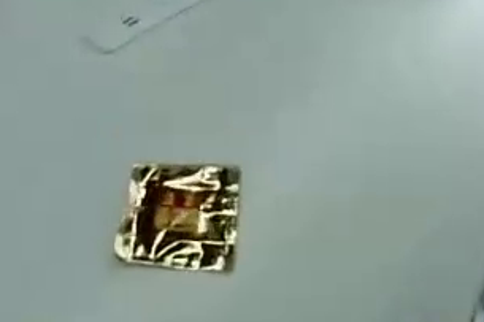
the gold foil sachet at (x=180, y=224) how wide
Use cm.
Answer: Roughly 6.1 cm.
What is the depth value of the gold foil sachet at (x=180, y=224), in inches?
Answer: About 7.0 in.
